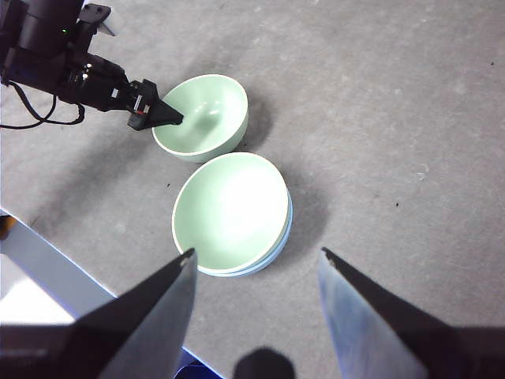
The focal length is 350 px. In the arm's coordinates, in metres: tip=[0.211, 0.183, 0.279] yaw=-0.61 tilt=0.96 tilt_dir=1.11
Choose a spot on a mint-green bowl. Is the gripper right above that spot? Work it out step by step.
Mint-green bowl: at (211, 100)
Going straight down, the gripper lands at: (311, 358)
Offset right in the image ≈ -0.119 m
Offset up in the image ≈ 0.339 m
Image right, in the arm's axes = (cos(yaw), sin(yaw)) = (cos(-0.61), sin(-0.61)) = (0.820, -0.573)
Image up, in the arm's axes = (-sin(yaw), cos(yaw)) = (0.573, 0.820)
Move = offset right × image right + offset up × image up = -0.119 × (0.820, -0.573) + 0.339 × (0.573, 0.820) = (0.097, 0.346) m
Goal = tip + move = (0.211, 0.183) + (0.097, 0.346) = (0.308, 0.529) m
Distance to move = √(0.097² + 0.346²) = 0.359 m
Lined up (within 0.02 m)? 0.359 ≥ 0.02, so no
